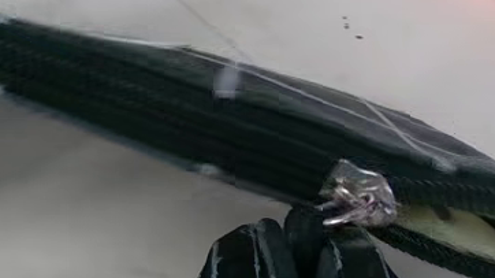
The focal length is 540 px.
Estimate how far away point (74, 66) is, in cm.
8.5
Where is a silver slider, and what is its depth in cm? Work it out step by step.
Pixel: (357, 196)
Edge pixels: (319, 192), (393, 194)
Size in pixels = sqrt((393 - 319)**2 + (194 - 192)**2) = 74 px
Real size ~ 1.1 cm
Distance = focal length * real size / size in pixels = 540 * 1.1 / 74 = 8.0 cm
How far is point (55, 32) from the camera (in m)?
0.088
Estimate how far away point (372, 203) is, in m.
0.084
